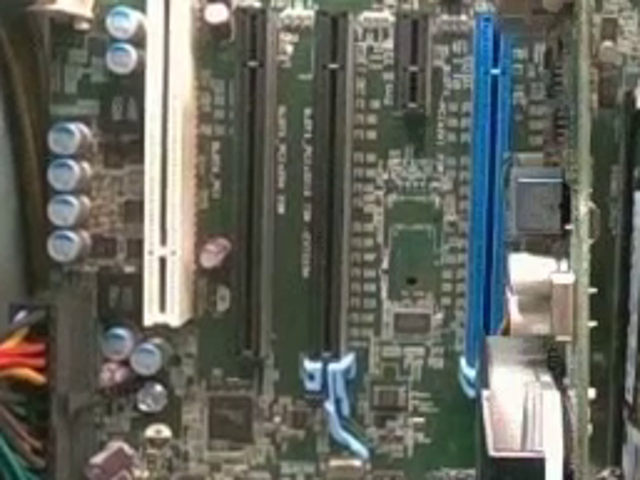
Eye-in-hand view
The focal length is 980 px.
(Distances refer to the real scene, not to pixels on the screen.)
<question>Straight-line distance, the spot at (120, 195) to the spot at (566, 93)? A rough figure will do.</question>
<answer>12 cm.</answer>
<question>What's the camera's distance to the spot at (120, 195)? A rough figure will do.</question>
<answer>27 cm.</answer>
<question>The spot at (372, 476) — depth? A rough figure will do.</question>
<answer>27 cm.</answer>
